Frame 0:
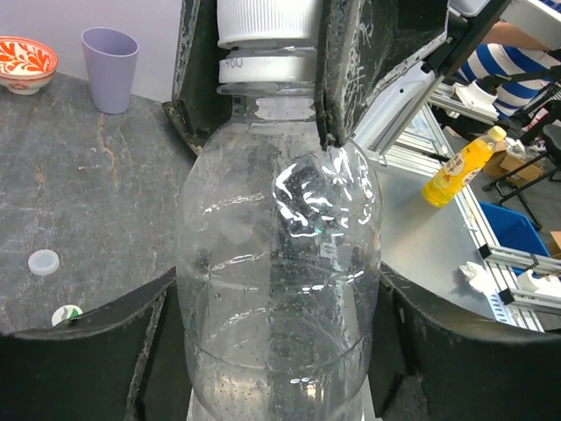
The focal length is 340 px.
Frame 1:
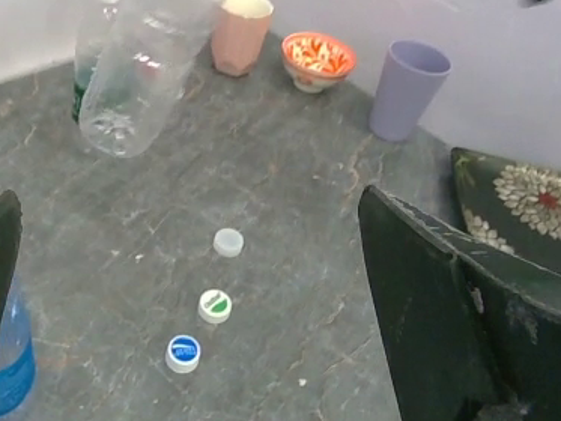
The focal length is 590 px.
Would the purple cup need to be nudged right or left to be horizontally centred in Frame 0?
right
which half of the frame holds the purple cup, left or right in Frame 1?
right
